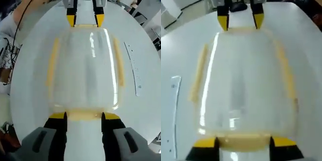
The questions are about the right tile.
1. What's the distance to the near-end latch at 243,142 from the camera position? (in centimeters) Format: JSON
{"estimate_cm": 9.8}
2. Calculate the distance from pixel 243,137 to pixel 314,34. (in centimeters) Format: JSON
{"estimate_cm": 40.6}
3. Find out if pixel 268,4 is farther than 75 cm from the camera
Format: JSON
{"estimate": false}
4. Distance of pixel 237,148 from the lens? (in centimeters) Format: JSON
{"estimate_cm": 9.7}
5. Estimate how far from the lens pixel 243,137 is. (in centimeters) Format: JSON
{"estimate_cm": 10.2}
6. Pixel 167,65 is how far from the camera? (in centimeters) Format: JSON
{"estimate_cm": 38.2}
